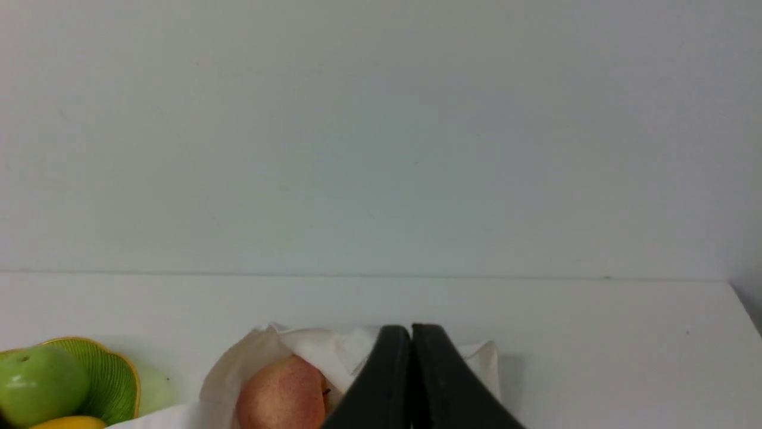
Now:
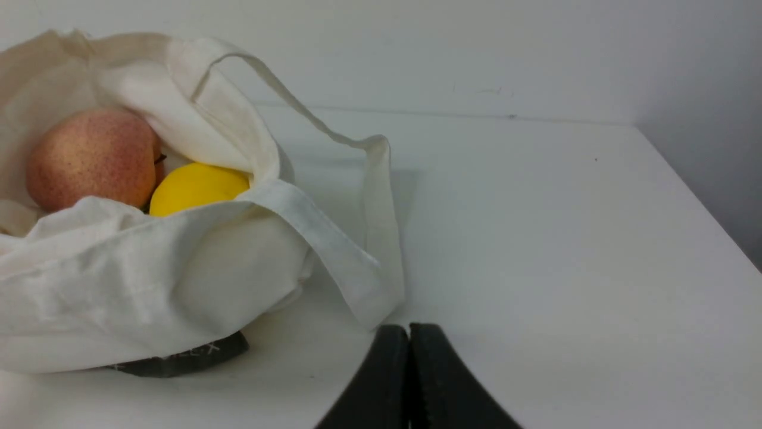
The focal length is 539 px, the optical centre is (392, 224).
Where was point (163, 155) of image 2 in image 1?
[328, 389]
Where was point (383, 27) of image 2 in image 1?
[487, 220]
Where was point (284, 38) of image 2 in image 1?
[404, 231]
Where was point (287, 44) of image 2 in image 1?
[407, 234]
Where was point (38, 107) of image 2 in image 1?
[244, 368]
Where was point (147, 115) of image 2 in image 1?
[317, 366]
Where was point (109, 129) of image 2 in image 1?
[294, 387]
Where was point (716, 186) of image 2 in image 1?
out of view
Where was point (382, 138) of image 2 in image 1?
[491, 341]
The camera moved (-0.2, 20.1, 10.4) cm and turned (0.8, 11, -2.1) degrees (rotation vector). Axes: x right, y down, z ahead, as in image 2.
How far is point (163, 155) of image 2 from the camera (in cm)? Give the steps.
Same point in image 1: (328, 389)
Lens distortion: small
With the camera's turn undone = (328, 389) rotated by (-0.8, -11, 2.1) degrees = (212, 400)
Disparity in y = 400 − 155 = 245 px
Pixels from centre = 400 − 224 = 176 px
Depth = (focal length × move down − pixels from centre × move ahead) / disparity = (539 × 20.1 − 176 × 10.4) / 245 = (10833.9 − 1830.4) / 245 = 9003.5 / 245 = 36.7 cm
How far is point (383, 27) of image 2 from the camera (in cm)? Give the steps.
Same point in image 1: (487, 220)
Lens distortion: small
With the camera's turn undone = (487, 220) rotated by (-0.8, -11, 2.1) degrees = (383, 229)
Disparity in y = 229 − 27 = 202 px
Pixels from centre = 229 − 224 = 5 px
Depth = (focal length × move down − pixels from centre × move ahead) / disparity = (539 × 20.1 − 5 × 10.4) / 202 = (10833.9 − 52) / 202 = 10781.9 / 202 = 53.4 cm
